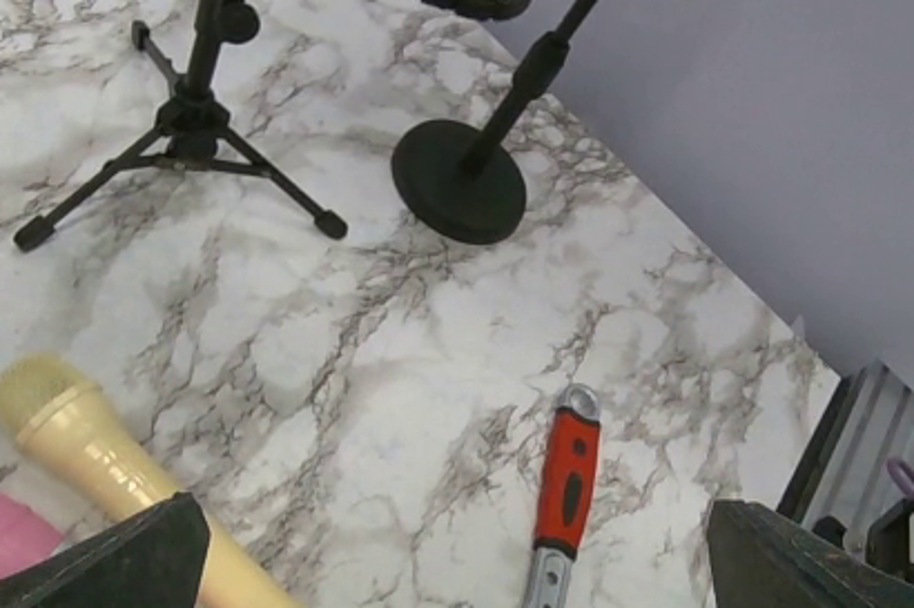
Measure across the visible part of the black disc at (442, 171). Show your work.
True span ≈ 10.6 cm
Edge pixels: (400, 141), (516, 223)
Apparent span = √((516 − 400)² + (223 − 141)²) = 142 px
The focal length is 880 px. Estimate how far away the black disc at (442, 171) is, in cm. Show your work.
Distance from the camera = focal length × true span ÷ apparent span = 880 × 10.6 ÷ 142 = 65.7 cm
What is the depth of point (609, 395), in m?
0.654
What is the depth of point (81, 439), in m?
0.420
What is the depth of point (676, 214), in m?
0.833
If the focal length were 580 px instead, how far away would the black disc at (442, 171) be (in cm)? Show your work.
Distance from the camera = focal length × true span ÷ apparent span = 580 × 10.6 ÷ 142 = 43.3 cm
